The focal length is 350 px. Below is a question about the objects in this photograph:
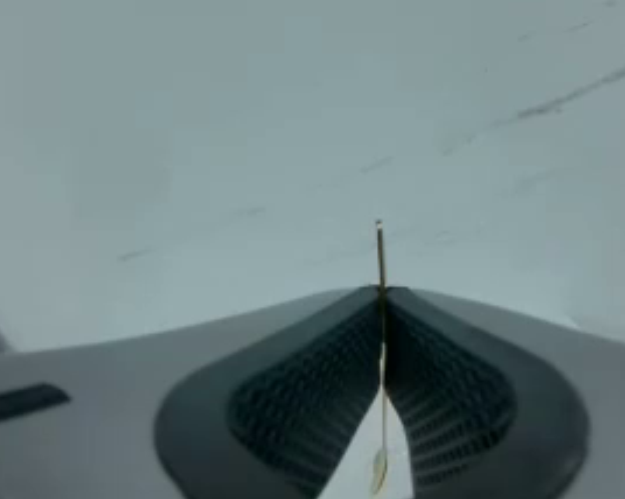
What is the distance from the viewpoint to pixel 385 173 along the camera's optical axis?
500 millimetres

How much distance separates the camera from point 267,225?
568 millimetres

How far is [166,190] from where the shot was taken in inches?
23.82

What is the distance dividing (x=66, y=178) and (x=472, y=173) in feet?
2.487

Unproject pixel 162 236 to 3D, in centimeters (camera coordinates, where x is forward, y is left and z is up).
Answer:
(62.8, 26.0, 1.3)

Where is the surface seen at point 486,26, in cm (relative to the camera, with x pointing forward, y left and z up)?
(40.3, -25.3, 31.9)

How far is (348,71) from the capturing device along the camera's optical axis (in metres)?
0.476

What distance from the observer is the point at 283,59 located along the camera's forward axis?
0.498m

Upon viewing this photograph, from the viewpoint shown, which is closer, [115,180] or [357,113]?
[357,113]

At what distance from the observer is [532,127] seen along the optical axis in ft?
1.395

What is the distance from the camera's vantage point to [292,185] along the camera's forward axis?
541 millimetres

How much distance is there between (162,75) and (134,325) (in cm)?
46.0

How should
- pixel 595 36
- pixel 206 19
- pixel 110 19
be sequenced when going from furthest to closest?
pixel 110 19, pixel 206 19, pixel 595 36

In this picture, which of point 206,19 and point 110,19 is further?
point 110,19

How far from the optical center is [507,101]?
0.426 metres

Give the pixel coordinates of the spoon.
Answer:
[378, 469]

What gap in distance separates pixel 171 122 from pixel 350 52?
0.328 meters

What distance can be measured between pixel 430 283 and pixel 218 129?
0.409 meters
